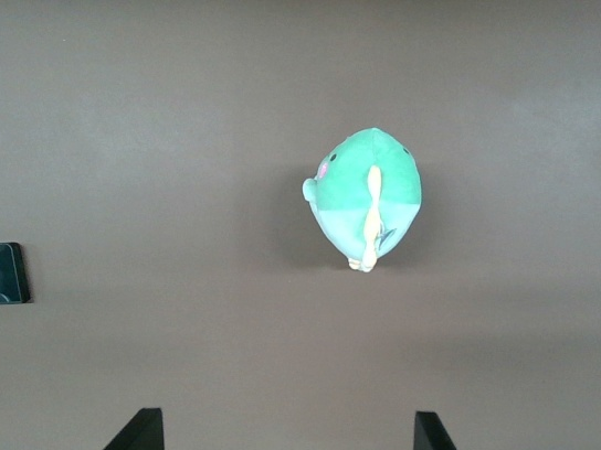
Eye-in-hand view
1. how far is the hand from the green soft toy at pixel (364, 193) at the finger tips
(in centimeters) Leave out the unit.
26
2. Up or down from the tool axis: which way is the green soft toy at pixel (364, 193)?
up
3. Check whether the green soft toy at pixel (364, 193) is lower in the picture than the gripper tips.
no
